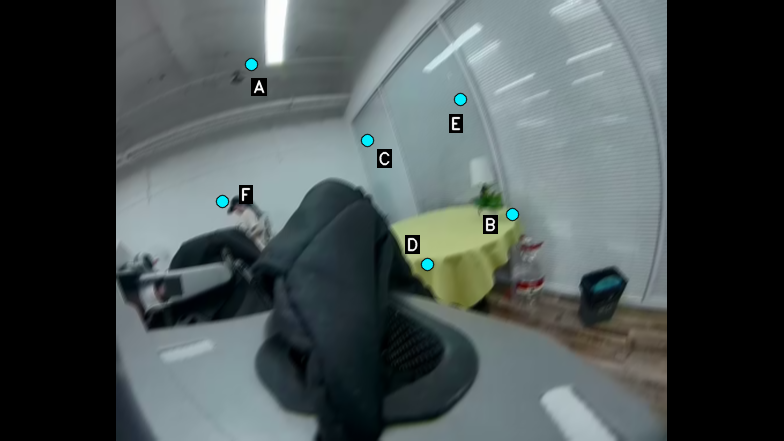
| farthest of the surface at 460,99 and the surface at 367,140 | The surface at 367,140. |
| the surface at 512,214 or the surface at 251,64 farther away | The surface at 251,64. |
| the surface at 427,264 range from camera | 3 feet. |
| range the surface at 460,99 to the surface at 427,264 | 4 feet. |
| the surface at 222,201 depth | 7 feet. |
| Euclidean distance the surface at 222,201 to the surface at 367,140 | 9 feet. |
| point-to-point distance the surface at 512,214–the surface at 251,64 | 11 feet. |
